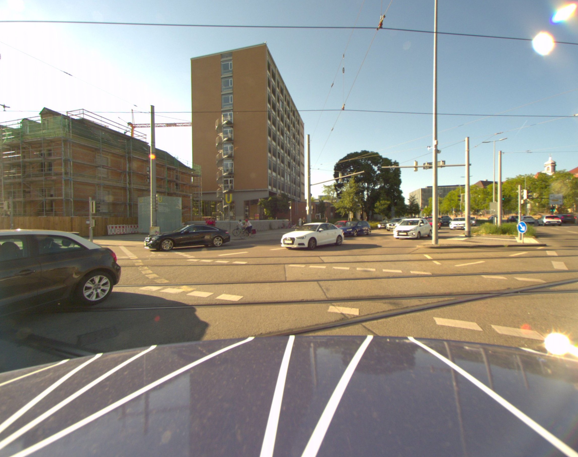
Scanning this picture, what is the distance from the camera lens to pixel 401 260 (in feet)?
29.6

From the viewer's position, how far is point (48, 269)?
3.72 m

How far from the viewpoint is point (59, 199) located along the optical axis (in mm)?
23772

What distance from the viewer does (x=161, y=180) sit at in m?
35.3

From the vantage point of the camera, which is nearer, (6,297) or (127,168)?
(6,297)

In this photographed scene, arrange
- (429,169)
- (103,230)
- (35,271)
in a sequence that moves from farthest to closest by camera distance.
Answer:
(103,230) > (429,169) > (35,271)

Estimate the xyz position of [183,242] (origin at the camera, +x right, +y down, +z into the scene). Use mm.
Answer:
(-5852, 776, 12937)

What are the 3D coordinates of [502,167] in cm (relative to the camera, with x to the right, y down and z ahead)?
(1869, -535, 1967)

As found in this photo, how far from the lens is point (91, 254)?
4.40m

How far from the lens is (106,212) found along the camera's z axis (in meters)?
28.5

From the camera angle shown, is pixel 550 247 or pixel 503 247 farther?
pixel 550 247

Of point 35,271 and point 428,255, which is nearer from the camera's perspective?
point 35,271

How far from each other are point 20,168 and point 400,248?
134 feet

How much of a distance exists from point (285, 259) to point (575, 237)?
80.5 ft

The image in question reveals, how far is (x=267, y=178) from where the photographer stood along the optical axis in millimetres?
47891

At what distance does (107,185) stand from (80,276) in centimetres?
3045

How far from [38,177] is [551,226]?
208 feet

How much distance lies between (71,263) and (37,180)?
30.0m

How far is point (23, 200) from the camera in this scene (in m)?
24.6

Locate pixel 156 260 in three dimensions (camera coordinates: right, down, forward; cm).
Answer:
(-548, 133, 973)

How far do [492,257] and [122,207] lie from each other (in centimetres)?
3674

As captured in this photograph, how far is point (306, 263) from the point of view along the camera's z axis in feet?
28.4

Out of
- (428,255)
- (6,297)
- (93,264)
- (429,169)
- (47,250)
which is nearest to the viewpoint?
(6,297)
